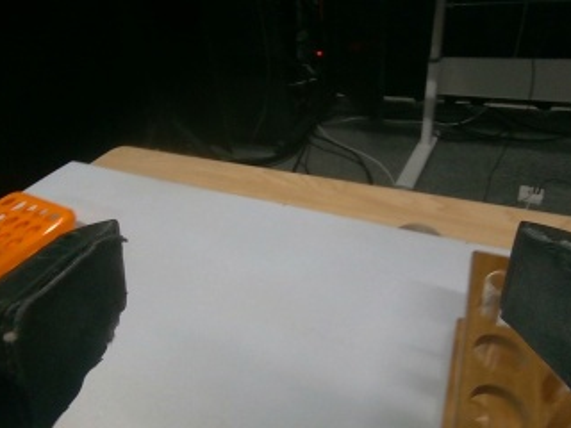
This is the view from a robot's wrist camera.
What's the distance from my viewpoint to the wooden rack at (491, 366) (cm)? 19.2 cm
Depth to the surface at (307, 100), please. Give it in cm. 189.6 cm
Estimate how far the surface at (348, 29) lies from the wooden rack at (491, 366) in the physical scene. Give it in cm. 183.6 cm
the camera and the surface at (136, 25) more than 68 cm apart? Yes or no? yes
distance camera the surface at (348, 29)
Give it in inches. 69.8 in
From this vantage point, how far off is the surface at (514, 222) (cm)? 42.4 cm
